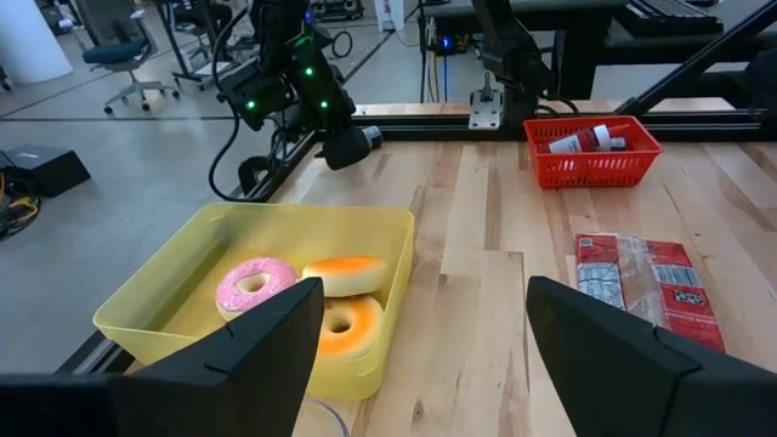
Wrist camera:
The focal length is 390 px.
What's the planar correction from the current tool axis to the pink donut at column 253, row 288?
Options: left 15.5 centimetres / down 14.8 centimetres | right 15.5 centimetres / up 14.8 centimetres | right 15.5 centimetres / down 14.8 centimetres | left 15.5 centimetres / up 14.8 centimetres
left 15.5 centimetres / down 14.8 centimetres
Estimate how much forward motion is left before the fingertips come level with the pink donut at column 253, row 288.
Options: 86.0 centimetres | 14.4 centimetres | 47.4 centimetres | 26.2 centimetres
26.2 centimetres
